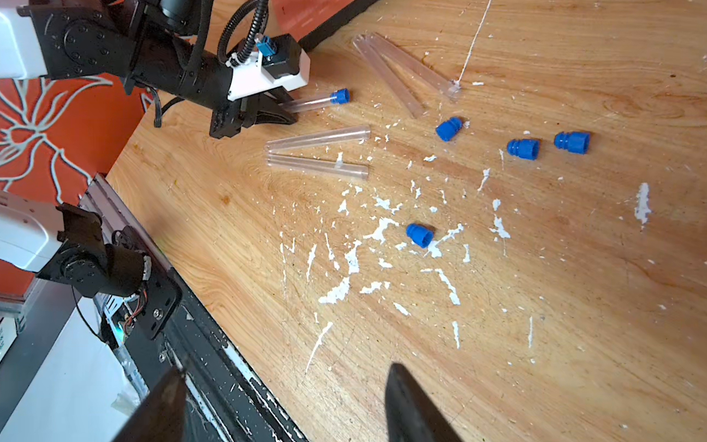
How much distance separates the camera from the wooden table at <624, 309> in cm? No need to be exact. ~29 cm
